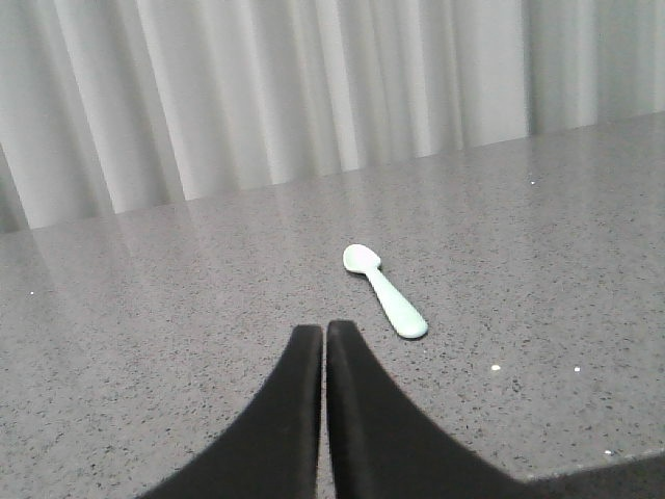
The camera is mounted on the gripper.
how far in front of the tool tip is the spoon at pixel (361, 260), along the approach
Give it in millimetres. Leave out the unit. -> 327
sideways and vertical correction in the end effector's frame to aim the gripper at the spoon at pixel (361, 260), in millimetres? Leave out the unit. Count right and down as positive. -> (43, 129)
